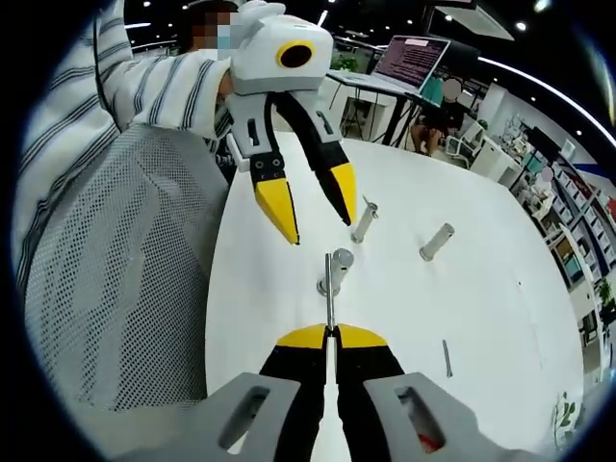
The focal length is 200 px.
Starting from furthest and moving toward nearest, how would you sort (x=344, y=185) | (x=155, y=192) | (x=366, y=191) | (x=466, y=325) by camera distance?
(x=366, y=191), (x=466, y=325), (x=155, y=192), (x=344, y=185)

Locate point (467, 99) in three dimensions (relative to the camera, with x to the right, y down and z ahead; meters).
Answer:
(3.758, -3.494, 3.317)

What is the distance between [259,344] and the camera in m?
0.171

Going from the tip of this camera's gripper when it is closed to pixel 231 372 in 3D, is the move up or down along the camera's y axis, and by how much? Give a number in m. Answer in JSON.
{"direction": "down", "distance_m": 0.066}

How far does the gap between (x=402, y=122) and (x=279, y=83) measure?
6.623ft

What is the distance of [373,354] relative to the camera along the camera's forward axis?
0.074 meters

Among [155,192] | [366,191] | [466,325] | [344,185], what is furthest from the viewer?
[366,191]

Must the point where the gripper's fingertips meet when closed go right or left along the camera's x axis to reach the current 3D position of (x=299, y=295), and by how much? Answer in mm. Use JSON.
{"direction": "left", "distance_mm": 26}

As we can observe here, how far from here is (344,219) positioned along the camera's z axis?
16.1cm

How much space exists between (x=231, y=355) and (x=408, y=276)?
0.766ft

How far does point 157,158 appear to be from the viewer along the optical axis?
0.563 ft

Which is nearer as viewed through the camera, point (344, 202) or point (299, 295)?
point (344, 202)

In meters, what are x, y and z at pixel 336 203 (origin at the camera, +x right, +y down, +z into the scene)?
(0.012, -0.025, 0.160)

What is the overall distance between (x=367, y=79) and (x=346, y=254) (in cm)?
61.2

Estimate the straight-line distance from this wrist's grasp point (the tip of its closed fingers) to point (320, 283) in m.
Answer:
0.099

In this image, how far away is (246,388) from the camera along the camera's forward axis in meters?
0.047

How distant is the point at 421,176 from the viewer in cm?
45.7

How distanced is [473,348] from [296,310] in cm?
25.0

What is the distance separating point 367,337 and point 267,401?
0.062 metres

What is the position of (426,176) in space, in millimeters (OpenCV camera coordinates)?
(276, -154, 467)

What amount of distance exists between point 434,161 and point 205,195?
0.647 m

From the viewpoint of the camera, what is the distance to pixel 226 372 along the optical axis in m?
0.144

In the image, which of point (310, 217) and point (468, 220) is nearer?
point (310, 217)

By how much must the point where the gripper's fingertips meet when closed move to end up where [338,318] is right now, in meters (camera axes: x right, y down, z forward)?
(0.015, 0.025, 0.078)

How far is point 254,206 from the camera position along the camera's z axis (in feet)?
0.938

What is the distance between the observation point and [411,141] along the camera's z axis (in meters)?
2.014

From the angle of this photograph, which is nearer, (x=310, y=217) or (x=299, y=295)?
(x=299, y=295)
